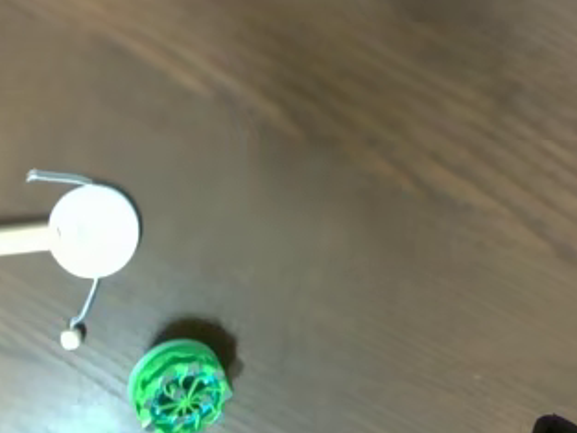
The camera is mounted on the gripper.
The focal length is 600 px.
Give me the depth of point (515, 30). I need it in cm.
37.0
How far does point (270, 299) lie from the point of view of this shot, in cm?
34.5
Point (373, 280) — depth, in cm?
35.2
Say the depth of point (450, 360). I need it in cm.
35.4
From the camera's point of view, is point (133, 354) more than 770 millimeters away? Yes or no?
no
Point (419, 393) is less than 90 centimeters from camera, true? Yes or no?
yes
